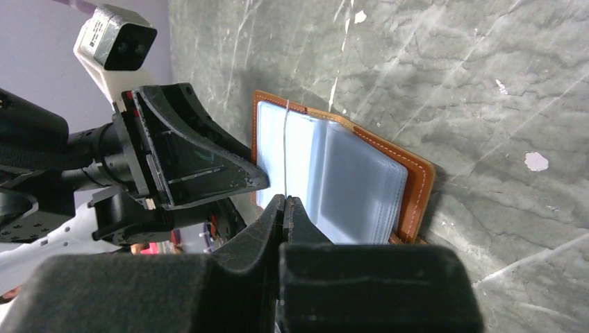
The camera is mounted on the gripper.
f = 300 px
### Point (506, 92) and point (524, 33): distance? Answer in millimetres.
It's about 20 millimetres.

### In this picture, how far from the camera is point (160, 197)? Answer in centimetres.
24.8 centimetres, roughly.

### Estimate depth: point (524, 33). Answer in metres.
I'd say 0.104 metres.

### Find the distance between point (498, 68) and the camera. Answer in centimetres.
11.3 centimetres, roughly.

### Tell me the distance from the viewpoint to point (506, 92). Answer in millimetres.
The camera is 111 millimetres from point (506, 92).

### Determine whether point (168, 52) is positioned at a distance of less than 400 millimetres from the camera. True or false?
False

